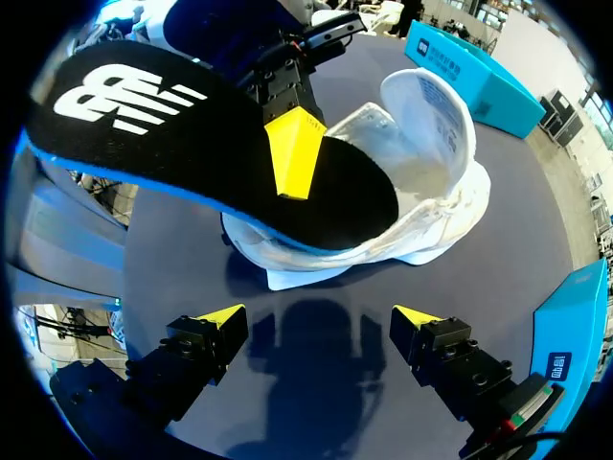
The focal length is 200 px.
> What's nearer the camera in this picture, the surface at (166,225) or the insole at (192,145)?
insole at (192,145)
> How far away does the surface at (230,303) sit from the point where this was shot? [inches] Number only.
7.3
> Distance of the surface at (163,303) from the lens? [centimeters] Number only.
18.1
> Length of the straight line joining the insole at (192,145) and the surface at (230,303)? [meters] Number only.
0.174
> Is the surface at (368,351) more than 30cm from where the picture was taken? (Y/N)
N.
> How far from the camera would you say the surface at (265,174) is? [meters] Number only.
0.078
